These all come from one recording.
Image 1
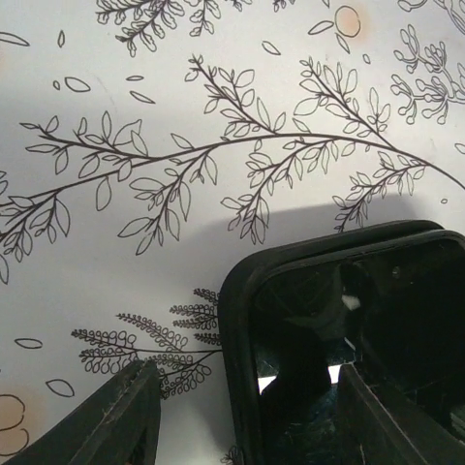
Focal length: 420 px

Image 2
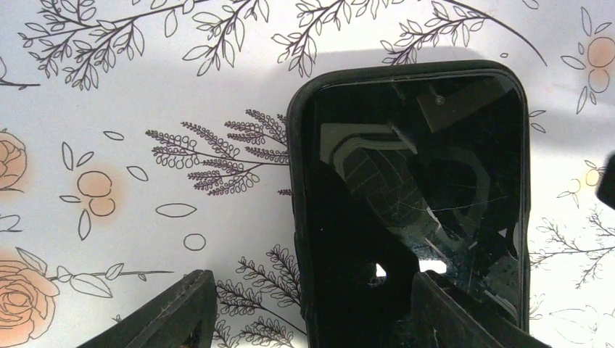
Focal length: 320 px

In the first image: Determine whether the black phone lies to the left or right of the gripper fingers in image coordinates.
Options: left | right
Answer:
right
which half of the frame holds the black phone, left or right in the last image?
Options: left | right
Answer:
right
